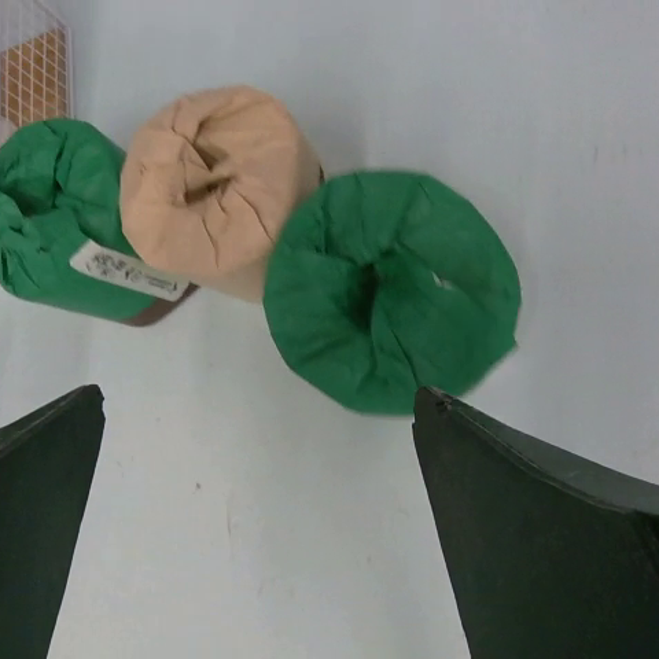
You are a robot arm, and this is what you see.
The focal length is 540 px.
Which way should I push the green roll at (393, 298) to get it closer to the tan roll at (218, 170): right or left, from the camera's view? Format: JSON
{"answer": "left"}
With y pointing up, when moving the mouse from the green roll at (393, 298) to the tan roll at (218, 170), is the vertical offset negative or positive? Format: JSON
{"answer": "positive"}
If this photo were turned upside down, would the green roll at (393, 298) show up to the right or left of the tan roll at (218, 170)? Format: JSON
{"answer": "left"}
